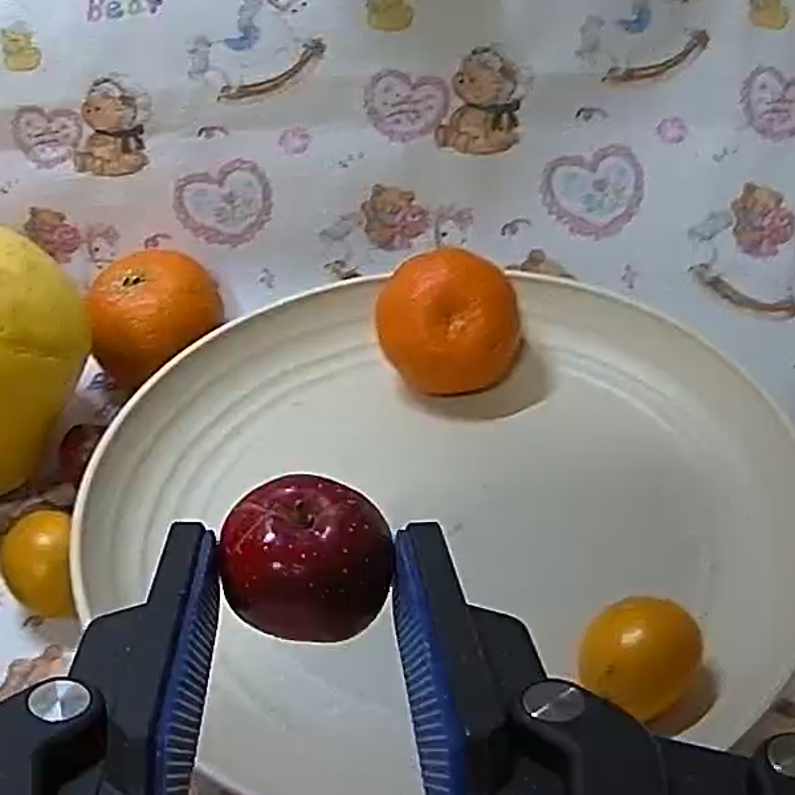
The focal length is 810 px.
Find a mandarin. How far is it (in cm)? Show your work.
Location: (445, 319)
Endpoints: (430, 250), (467, 397)
Size in pixels = sqrt((467 - 430)**2 + (397 - 250)**2) = 152 px
Physical size ~ 4.6 cm
Distance from the camera = focal length * physical size / size in pixels = 810 * 4.6 / 152 = 24.5 cm
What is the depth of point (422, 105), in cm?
26.4
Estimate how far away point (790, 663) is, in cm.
13.8
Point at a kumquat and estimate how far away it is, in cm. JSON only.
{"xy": [640, 652], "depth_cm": 14.9}
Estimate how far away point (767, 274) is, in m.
0.243
